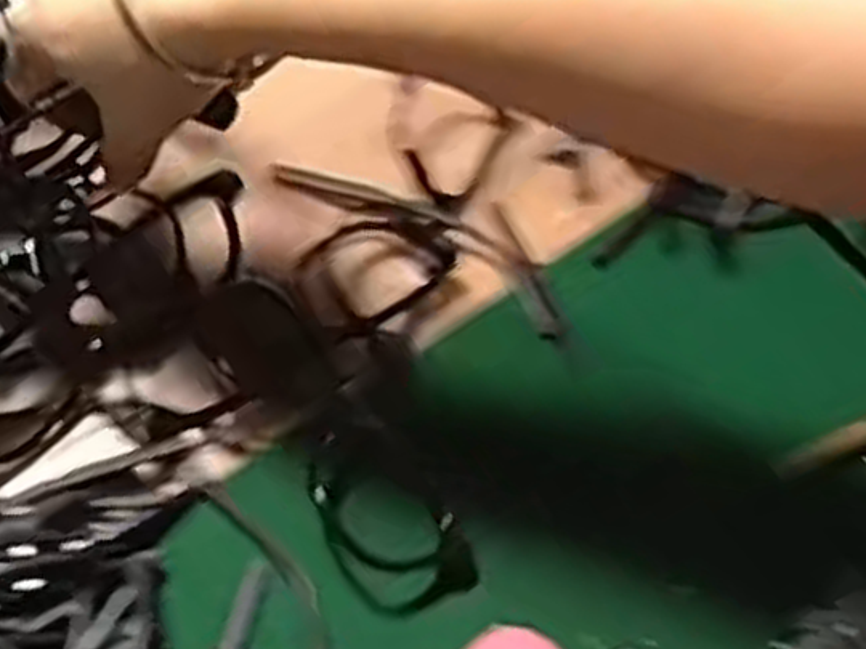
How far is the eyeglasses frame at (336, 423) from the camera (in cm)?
45.4
